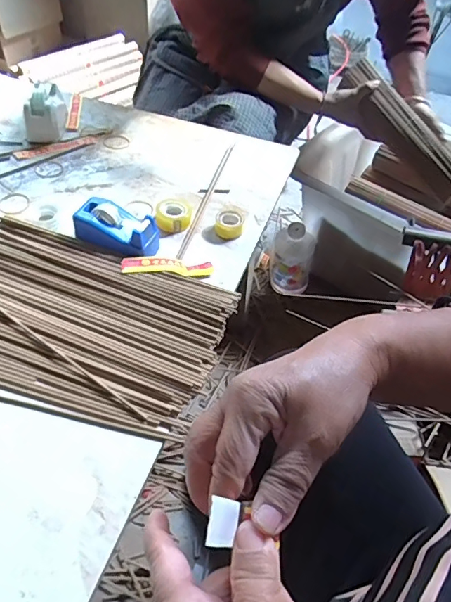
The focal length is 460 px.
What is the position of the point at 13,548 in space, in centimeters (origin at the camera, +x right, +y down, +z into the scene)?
(-16.7, 19.4, 36.6)

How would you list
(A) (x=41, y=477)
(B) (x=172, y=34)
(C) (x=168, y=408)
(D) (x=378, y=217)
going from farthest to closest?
(B) (x=172, y=34) > (D) (x=378, y=217) > (C) (x=168, y=408) > (A) (x=41, y=477)

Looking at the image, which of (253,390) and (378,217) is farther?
(378,217)

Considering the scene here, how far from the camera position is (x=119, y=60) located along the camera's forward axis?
3.969ft

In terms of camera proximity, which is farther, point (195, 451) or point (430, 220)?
point (430, 220)

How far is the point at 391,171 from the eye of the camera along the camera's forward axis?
108.3cm

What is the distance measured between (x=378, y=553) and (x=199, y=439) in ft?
0.85

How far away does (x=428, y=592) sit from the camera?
21.4cm

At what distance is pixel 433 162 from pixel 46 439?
2.664 ft

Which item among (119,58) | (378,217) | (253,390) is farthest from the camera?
(119,58)

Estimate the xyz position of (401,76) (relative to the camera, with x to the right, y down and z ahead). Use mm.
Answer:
(354, -451, 934)

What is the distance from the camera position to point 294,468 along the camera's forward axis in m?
0.23

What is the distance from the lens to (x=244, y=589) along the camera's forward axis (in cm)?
20.7

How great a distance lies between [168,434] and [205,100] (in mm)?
680

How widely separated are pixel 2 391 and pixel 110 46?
1092mm

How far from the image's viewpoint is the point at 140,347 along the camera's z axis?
0.49 meters

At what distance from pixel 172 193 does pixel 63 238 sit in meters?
0.19

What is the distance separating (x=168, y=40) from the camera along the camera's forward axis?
0.99m

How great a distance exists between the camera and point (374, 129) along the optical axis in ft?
2.95

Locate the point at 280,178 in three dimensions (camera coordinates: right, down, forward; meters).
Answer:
(0.088, -0.196, 0.745)

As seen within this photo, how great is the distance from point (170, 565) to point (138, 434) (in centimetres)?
21.8

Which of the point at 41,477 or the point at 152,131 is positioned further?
the point at 152,131

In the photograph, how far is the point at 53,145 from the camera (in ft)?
2.48
